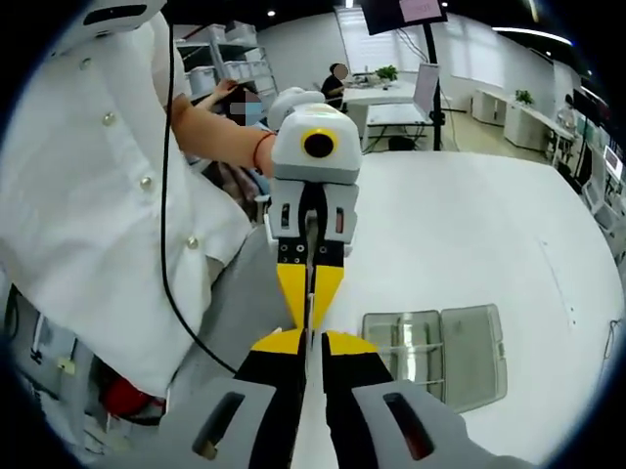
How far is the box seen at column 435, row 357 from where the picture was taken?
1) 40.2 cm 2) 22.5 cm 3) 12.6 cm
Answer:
2
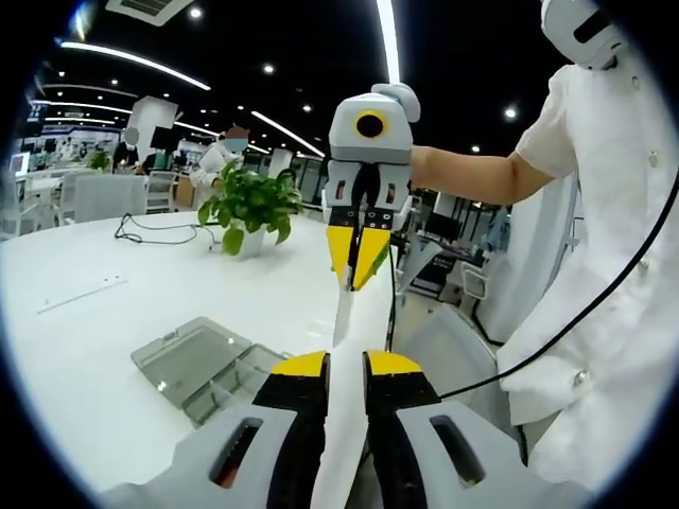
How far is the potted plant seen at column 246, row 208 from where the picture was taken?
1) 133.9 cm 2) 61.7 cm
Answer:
2
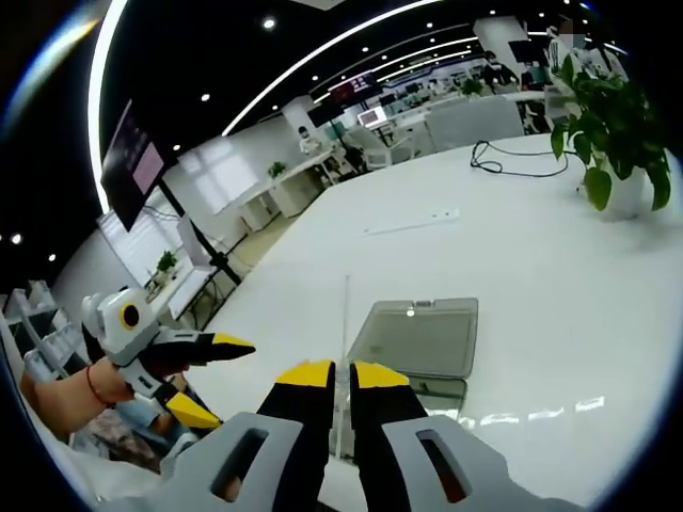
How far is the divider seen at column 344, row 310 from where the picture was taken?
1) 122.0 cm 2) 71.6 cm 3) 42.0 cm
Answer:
3
